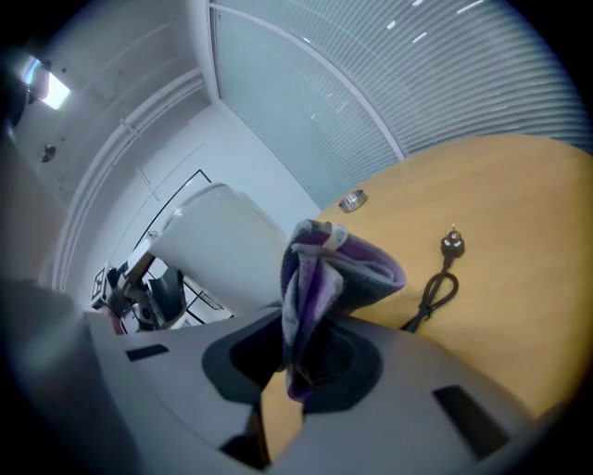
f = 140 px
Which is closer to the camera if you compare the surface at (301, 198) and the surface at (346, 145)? the surface at (346, 145)
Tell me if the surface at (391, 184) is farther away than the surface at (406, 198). yes
